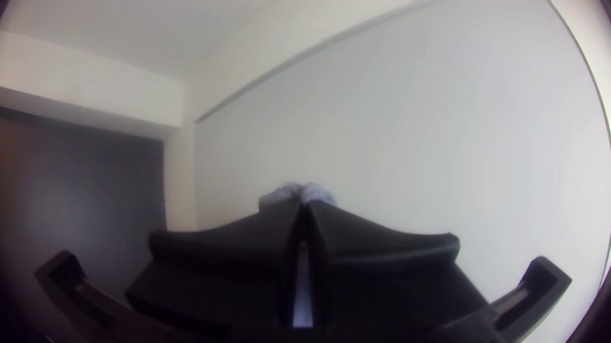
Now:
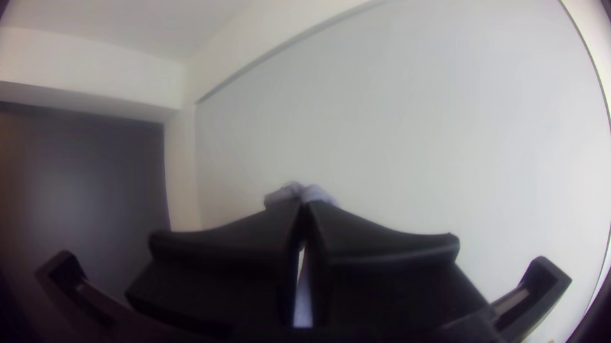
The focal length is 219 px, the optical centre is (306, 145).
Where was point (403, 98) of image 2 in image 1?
[398, 119]
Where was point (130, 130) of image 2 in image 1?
[130, 146]
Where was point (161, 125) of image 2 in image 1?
[162, 142]
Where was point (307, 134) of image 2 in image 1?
[304, 155]
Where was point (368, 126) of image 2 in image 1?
[363, 147]
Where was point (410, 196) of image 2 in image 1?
[406, 216]
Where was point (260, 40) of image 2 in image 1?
[258, 60]
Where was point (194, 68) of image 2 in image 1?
[194, 86]
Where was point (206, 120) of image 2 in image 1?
[205, 139]
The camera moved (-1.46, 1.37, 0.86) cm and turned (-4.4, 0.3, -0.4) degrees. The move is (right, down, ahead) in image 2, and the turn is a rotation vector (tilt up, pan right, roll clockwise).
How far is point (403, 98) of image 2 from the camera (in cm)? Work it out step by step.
Same point in image 1: (398, 119)
Lens distortion: too large to triangulate
Depth ≈ 55.0 cm
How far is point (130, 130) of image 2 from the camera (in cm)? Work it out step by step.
Same point in image 1: (130, 146)
Lens distortion: too large to triangulate
Depth ≈ 122.4 cm
